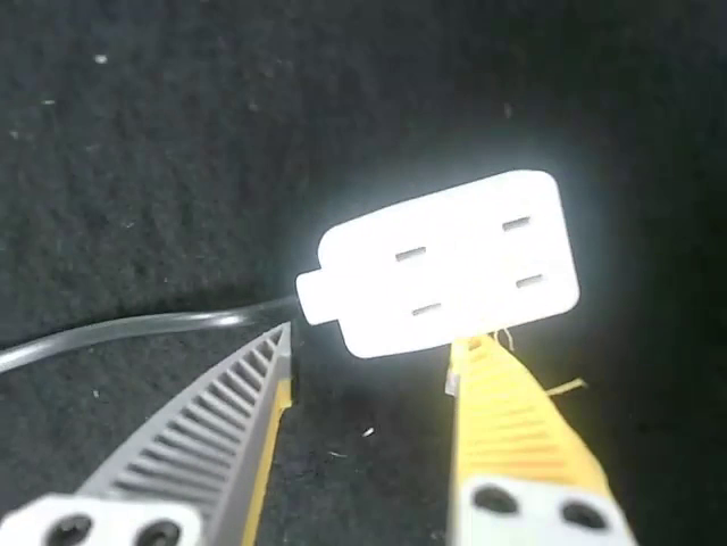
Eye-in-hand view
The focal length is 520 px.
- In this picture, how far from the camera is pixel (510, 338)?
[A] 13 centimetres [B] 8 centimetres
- A
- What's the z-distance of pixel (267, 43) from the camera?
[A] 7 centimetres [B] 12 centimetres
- B
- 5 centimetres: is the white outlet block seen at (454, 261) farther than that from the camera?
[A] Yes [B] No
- A
